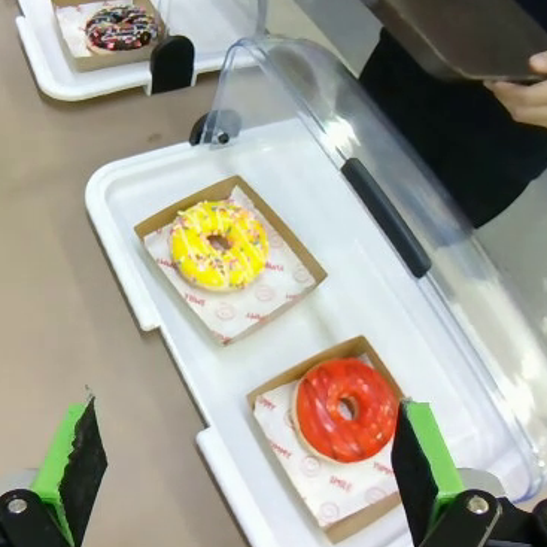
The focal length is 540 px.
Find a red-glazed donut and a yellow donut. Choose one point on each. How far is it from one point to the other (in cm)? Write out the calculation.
Red-glazed donut: at (343, 386), depth: about 45.2 cm
Yellow donut: at (216, 239), depth: about 50.9 cm
Gap in the image plane: about 17.1 cm
Depth gap = 50.9 - 45.2 = 5.7 cm
Straight-line distance = sqrt(gap in the image plane^2 + depth gap^2) = sqrt(17.1^2 + 5.7^2) = 18.0 cm
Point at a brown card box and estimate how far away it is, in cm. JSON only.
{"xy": [352, 349], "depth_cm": 48.1}
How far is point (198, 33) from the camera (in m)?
0.69
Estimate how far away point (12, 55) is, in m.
0.62
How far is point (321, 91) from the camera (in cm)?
42.6
